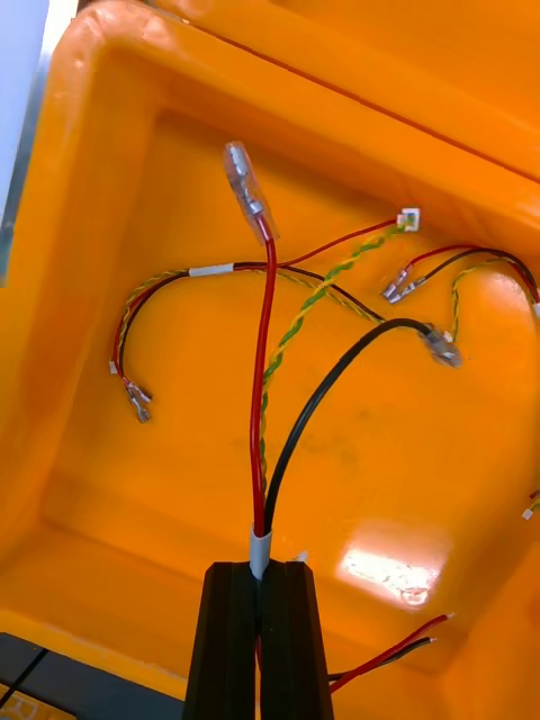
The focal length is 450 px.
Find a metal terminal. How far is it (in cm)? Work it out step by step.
Position in the image: (443, 349)
Edges: (432, 353), (452, 341)
Apparent size = sqrt((452 - 432)^2 + (353 - 341)^2) = 23 px
Real size ≈ 1.3 cm
Depth = focal length * real size / apparent size = 450 * 1.3 / 23 = 25.4 cm
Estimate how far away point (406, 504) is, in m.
0.274
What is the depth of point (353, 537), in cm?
28.3
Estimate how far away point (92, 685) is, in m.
0.338
